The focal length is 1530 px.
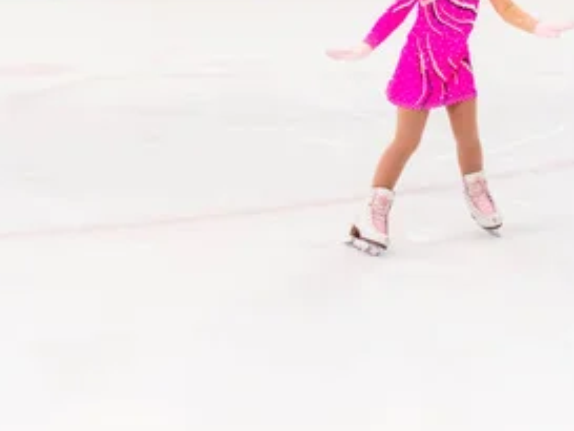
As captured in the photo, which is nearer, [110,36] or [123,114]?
[123,114]

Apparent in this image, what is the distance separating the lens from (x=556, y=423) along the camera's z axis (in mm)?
2012

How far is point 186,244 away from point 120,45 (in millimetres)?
3419

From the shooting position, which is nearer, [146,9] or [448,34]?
[448,34]

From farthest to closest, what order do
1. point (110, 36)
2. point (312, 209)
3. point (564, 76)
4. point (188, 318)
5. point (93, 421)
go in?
point (110, 36)
point (564, 76)
point (312, 209)
point (188, 318)
point (93, 421)

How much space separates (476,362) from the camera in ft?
7.52

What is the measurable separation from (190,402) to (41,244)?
3.50 ft

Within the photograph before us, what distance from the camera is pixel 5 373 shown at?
2.35m

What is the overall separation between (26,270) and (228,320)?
0.56 meters

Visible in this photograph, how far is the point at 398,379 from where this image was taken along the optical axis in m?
2.22

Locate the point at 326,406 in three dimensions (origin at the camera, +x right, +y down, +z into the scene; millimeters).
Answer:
(55, 263, 2123)

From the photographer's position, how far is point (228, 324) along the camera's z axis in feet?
8.34

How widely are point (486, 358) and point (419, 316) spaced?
251 millimetres

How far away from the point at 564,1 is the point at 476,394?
5368 mm

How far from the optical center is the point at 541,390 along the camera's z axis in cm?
215

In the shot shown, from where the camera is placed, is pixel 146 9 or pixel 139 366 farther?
pixel 146 9

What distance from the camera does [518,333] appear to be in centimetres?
242

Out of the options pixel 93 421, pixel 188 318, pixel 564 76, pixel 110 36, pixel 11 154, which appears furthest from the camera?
pixel 110 36

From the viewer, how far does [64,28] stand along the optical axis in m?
7.17

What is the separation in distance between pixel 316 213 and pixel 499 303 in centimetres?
81

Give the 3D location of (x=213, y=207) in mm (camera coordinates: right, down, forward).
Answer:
(-163, -19, 3426)

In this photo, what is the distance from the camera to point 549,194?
3389 mm

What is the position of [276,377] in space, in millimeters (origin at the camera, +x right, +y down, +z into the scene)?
(-15, 236, 2256)
